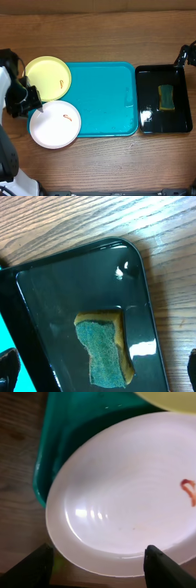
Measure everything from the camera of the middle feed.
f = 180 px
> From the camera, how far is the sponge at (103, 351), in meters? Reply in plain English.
Seen from the camera, the sponge at (103, 351) lies at a depth of 0.202 meters.
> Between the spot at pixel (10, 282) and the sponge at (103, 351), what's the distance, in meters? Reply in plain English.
distance from the spot at pixel (10, 282) to the sponge at (103, 351) is roughly 0.153 meters
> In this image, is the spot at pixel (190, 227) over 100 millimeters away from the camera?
yes
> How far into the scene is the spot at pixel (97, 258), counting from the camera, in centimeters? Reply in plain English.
The distance between the lens and the spot at pixel (97, 258) is 19.9 centimeters.
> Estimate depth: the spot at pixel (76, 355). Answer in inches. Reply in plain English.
The spot at pixel (76, 355) lies at roughly 10.1 inches from the camera.
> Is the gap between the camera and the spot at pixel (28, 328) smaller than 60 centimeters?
yes
